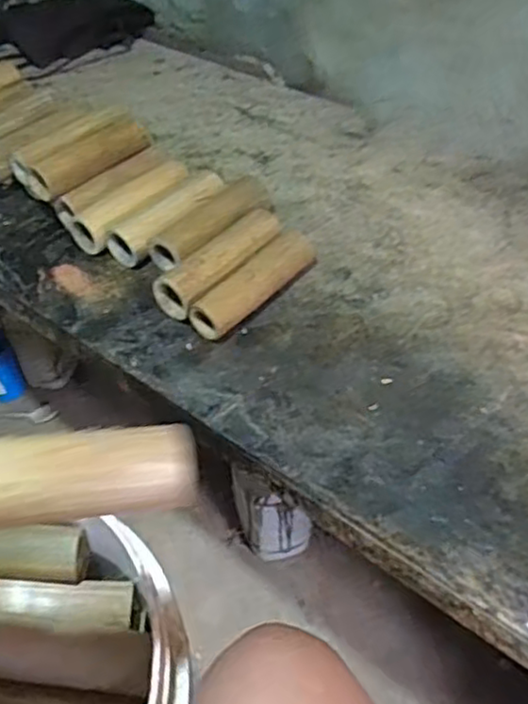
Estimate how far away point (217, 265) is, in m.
0.794
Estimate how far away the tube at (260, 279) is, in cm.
79.7
